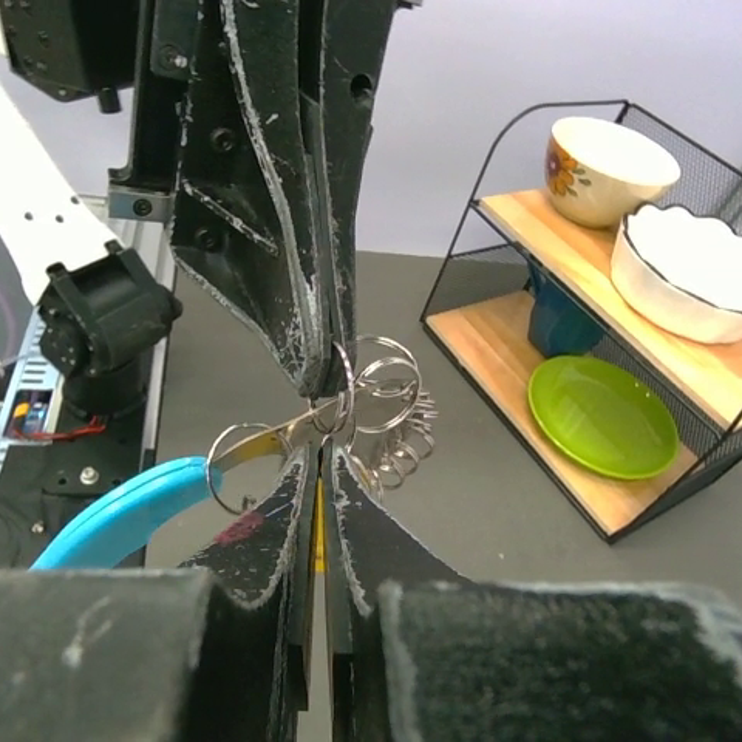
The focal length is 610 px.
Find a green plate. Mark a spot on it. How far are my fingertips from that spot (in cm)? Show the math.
Where the fingertips would meet: at (321, 458), depth ≈ 14.9 cm
Green plate: at (592, 408), depth ≈ 59.5 cm
Ahead = object depth − fingertip depth = 59.5 − 14.9 = 44.6 cm
Right of the fingertips ≈ 25.6 cm
Down from the fingertips ≈ 1.2 cm
Distance = √(ahead² + right² + down²) = √(44.6² + 25.6² + 1.2²) = 51.4 cm
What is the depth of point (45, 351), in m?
0.45
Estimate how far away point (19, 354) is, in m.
0.55
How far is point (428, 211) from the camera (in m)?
0.78
